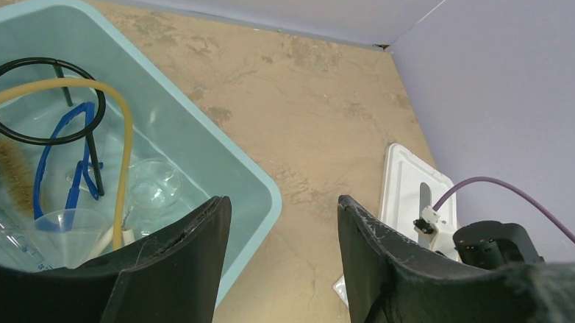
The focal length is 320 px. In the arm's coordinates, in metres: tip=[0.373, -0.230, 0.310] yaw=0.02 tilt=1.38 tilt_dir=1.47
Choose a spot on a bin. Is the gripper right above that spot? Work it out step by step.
Bin: at (265, 190)
Going straight down, the gripper lands at: (160, 275)
Gap right in the image ≈ 0.062 m
Gap up in the image ≈ 0.071 m
Image right, in the arm's axes = (cos(yaw), sin(yaw)) = (cos(0.02), sin(0.02)) = (1.000, 0.020)
Image up, in the arm's axes = (-sin(yaw), cos(yaw)) = (-0.020, 1.000)
Move = gap right × image right + gap up × image up = 0.062 × (1.000, 0.020) + 0.071 × (-0.020, 1.000) = (0.061, 0.072) m
New position = tip + move = (0.373, -0.230) + (0.061, 0.072) = (0.434, -0.158) m
Length of the move = √(0.061² + 0.072²) = 0.094 m
Lined up (within 0.02 m)? 0.094 ≥ 0.02, so no
